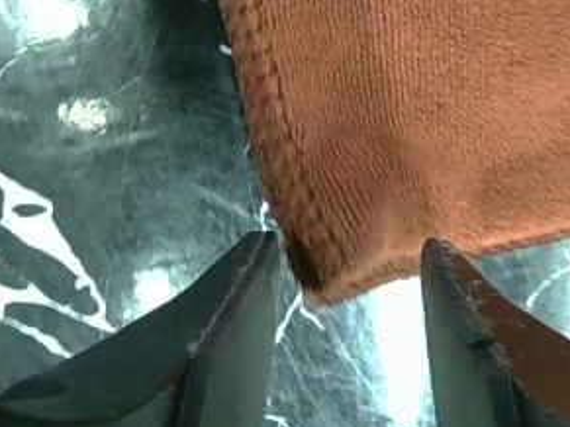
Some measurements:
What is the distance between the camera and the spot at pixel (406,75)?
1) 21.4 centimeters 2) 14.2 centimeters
2

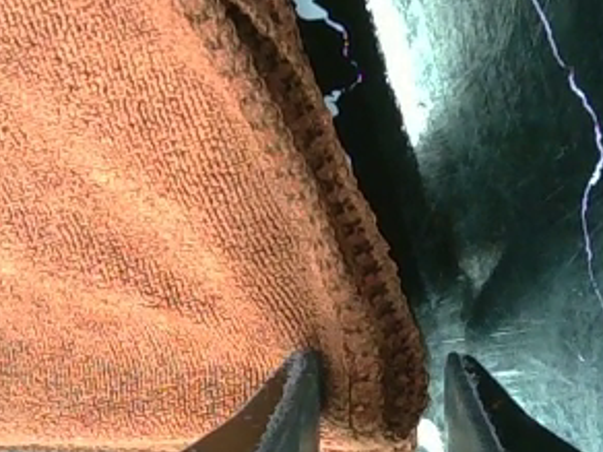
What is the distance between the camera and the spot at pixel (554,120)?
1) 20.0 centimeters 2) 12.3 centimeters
2

